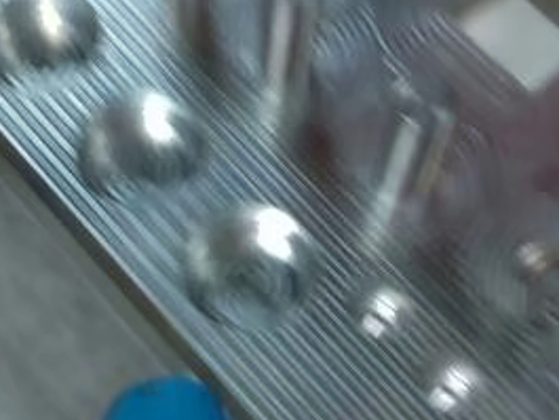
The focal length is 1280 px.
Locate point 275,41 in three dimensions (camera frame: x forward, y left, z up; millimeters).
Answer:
(391, 2, 50)

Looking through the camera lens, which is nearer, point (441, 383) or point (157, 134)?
point (441, 383)

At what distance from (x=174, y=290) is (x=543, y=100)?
0.129m

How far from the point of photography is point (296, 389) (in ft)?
1.193

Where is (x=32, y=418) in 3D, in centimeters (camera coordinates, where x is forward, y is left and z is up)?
(41.2, 8.1, -6.8)

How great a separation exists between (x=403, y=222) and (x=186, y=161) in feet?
0.223

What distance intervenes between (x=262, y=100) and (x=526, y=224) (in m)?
0.088

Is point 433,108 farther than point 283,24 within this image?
No

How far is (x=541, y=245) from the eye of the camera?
38.8 cm

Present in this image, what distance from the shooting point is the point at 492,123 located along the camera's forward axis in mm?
406

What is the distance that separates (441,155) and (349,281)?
0.164 feet

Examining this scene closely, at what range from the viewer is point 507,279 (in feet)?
1.255

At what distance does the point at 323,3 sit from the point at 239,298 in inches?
4.11

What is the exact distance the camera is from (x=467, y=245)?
387mm

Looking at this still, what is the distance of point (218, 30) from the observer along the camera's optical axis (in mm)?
415

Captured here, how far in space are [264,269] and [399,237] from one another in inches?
1.61

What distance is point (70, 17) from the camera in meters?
0.415

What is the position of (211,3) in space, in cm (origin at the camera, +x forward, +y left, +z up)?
(41.9, 2.2, 6.6)

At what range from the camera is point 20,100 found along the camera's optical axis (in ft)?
1.317

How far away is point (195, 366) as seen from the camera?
369 mm

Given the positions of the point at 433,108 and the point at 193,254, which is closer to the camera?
the point at 433,108
